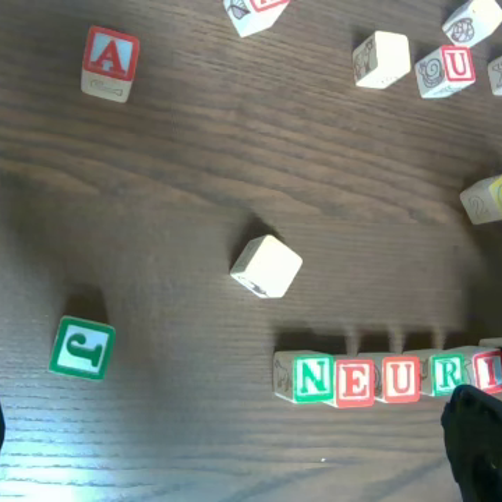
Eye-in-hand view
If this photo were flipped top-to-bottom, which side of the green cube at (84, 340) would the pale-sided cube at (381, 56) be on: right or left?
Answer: right
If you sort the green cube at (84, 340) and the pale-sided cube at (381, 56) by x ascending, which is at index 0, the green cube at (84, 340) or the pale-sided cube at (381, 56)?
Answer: the green cube
